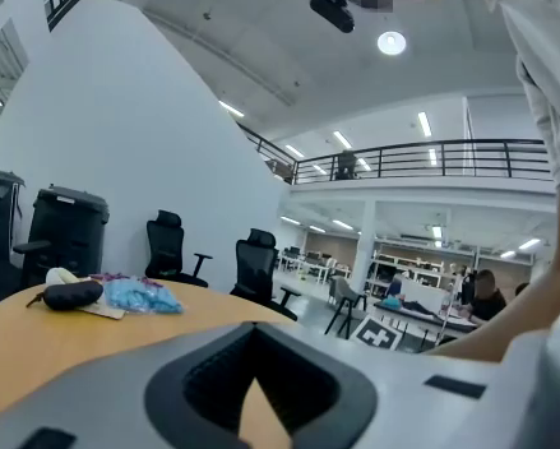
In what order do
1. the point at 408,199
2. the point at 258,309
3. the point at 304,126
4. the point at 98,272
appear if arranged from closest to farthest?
the point at 258,309, the point at 98,272, the point at 408,199, the point at 304,126

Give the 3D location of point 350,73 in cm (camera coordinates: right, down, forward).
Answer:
(173.3, -354.1, 379.9)

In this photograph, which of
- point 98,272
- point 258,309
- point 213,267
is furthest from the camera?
point 213,267

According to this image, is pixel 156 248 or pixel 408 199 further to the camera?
pixel 408 199

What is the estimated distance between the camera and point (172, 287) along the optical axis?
0.76 m

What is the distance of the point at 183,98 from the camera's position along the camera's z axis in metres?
1.96

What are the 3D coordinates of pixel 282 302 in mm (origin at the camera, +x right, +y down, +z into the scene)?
(36, 798, 1874)

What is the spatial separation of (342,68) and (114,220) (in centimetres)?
530.2

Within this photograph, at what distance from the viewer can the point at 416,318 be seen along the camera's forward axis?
121.1cm

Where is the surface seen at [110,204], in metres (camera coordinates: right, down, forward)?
(-1.699, -0.211, 1.504)

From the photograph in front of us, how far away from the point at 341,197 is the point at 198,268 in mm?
3326

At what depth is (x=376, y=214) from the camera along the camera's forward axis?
3774 mm

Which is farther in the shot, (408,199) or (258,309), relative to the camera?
(408,199)

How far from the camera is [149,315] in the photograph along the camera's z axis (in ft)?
1.53

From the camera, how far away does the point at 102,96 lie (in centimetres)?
125.2

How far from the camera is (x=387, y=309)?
1.39 meters

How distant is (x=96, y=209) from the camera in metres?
1.03

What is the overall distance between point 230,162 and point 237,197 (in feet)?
1.76

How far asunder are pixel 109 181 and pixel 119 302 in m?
1.76

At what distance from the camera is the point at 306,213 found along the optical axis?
18.371 feet

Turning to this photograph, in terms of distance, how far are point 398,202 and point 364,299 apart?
77.31 inches

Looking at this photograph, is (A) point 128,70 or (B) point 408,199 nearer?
(A) point 128,70

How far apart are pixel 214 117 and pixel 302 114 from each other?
3.35 m
